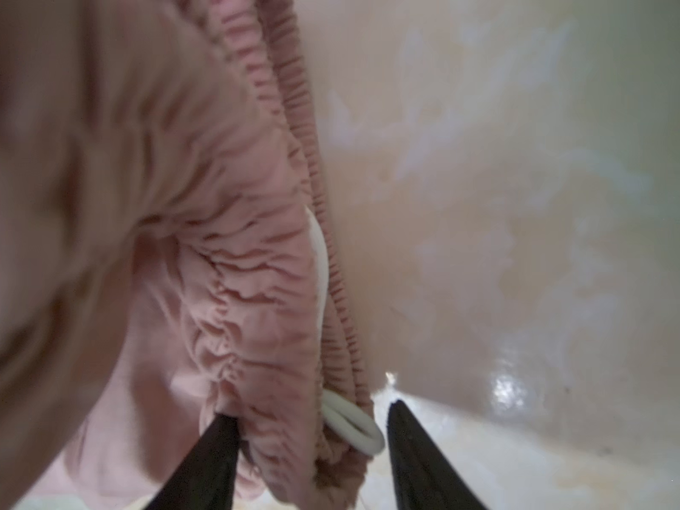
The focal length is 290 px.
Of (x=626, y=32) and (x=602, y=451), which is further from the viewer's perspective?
(x=602, y=451)

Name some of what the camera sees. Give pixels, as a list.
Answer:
- white cord (352,426)

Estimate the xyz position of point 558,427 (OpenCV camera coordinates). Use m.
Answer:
(0.067, 0.050, 0.096)

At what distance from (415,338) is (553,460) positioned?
54mm

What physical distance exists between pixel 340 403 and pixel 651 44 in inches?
4.70

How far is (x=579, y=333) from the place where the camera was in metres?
0.089

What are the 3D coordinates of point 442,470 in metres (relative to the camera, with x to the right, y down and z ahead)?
(0.023, 0.046, 0.068)

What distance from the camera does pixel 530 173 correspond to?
8.4 cm

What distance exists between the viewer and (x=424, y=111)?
8.7cm

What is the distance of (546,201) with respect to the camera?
3.32 inches

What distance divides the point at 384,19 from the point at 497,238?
6.8 centimetres

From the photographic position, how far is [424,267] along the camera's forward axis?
96mm

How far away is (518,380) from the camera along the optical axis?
0.096 metres

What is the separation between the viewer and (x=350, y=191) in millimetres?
98

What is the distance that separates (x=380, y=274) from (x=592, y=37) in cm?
7.7

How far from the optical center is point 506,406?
0.324 feet
